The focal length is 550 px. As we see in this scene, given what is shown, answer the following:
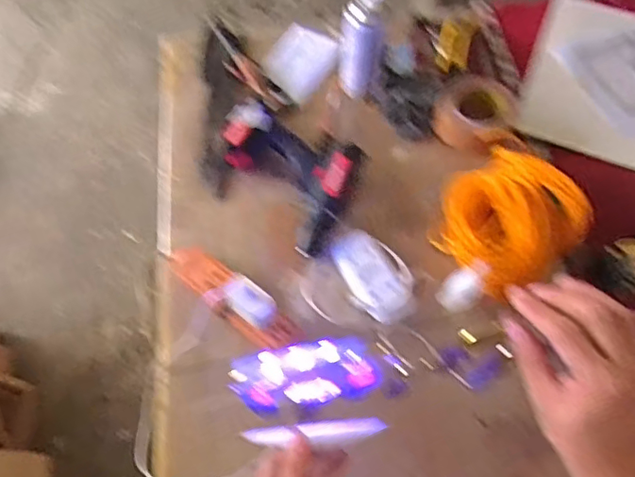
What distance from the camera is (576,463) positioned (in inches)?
17.13

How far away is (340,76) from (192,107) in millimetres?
261

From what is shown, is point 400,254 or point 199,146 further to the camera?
point 199,146

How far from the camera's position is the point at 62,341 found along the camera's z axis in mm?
1473

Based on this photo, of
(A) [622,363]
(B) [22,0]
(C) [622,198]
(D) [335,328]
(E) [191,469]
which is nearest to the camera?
(A) [622,363]

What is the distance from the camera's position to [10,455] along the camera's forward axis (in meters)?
1.221

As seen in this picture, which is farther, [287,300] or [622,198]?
[622,198]

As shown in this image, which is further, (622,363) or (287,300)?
(287,300)

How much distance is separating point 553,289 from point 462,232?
31.6 cm

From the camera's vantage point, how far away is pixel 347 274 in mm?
785

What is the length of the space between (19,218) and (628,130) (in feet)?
5.257

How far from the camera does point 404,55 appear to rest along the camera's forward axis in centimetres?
98.0

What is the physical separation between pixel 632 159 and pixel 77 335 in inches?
52.99

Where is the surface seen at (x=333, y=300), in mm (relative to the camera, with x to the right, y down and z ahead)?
(19, 85, 771)

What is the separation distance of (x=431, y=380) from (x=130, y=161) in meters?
1.352

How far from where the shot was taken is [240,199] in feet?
2.773

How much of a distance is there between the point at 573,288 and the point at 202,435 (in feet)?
1.528

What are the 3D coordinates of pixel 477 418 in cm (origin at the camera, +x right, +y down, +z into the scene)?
(19.0, 21.7, 70.0)

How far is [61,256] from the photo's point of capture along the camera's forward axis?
1.597 m

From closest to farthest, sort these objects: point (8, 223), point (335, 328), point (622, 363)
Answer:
point (622, 363) → point (335, 328) → point (8, 223)

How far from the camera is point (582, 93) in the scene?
98.0 cm

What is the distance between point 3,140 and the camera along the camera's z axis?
1840 millimetres

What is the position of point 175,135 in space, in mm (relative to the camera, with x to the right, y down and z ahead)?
(-244, -176, 925)
